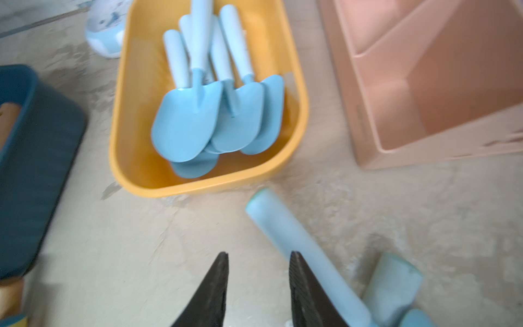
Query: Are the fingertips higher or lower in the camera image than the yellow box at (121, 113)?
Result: lower
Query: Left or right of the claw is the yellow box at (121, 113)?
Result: left
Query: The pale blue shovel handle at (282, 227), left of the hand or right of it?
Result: right
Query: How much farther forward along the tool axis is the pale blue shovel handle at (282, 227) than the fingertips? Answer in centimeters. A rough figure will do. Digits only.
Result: 3
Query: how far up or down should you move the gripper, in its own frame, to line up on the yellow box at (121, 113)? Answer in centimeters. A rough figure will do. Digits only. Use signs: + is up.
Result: 5
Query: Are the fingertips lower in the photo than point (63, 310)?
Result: no
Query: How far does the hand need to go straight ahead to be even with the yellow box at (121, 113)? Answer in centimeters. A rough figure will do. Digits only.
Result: 10
